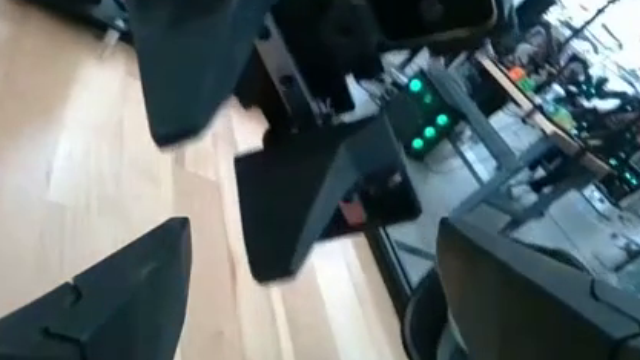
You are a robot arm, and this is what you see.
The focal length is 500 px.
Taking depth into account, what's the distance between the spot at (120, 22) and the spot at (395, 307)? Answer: That's roughly 0.391 meters.
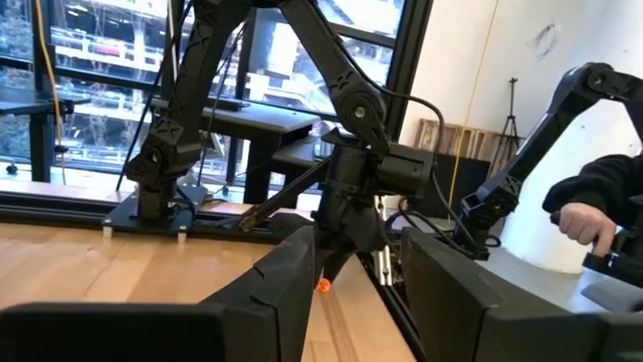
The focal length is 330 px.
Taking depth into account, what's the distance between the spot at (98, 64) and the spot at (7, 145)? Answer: That's roughly 0.875 meters.
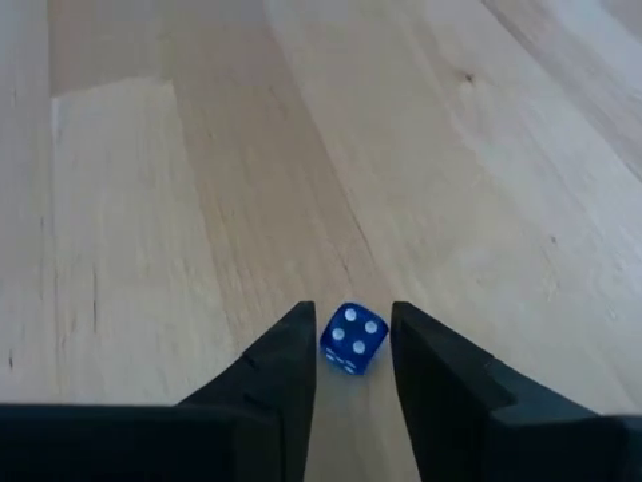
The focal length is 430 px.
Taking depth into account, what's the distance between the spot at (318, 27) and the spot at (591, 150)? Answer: That's roughly 0.125 meters.
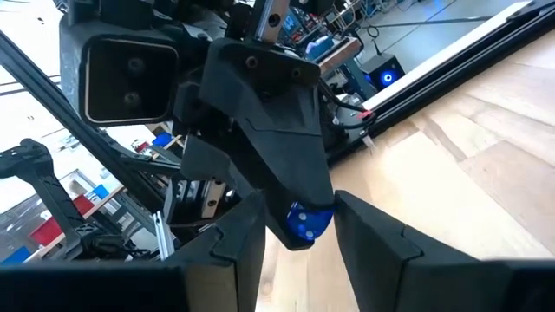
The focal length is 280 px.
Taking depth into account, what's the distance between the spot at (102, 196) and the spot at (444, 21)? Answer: That's roughly 4.707 meters.
